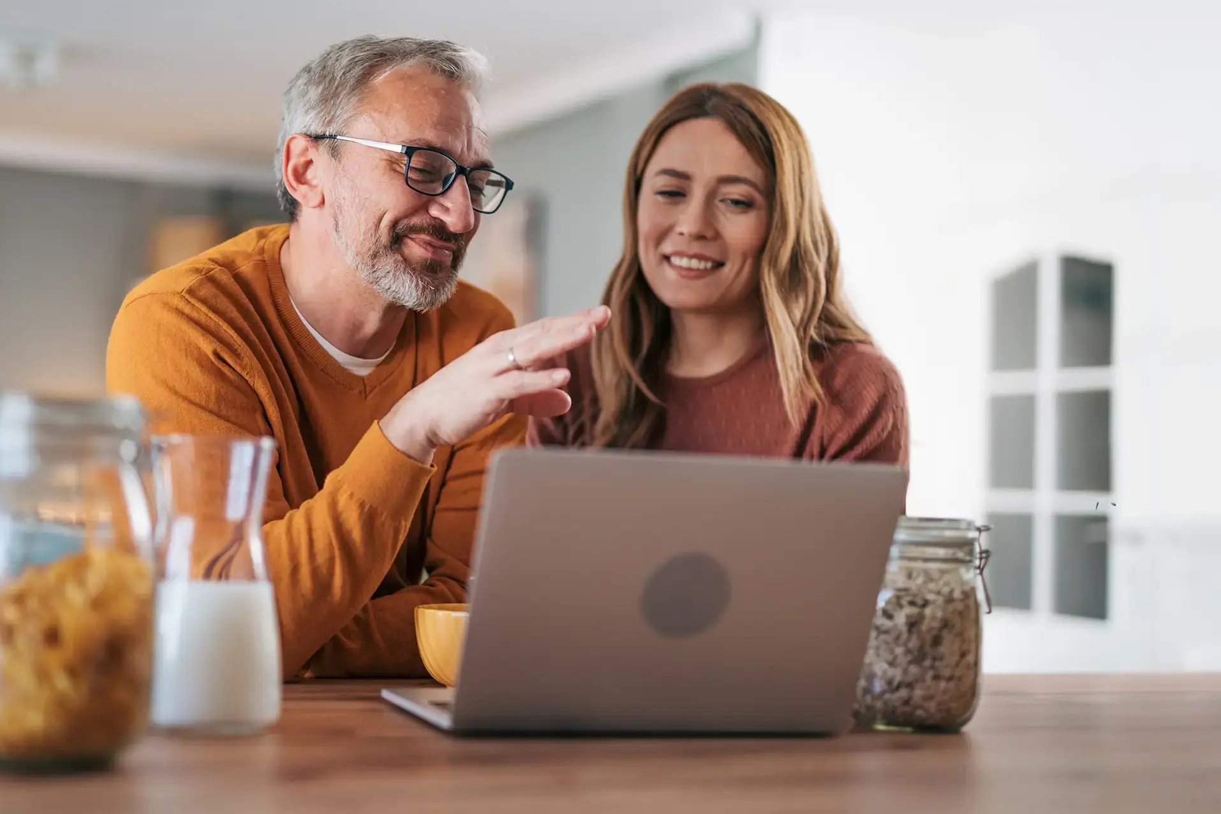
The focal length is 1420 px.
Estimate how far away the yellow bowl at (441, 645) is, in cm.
112.7
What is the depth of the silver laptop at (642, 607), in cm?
89.1
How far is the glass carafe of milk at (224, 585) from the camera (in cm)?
87.6
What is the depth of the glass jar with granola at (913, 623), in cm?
100.4
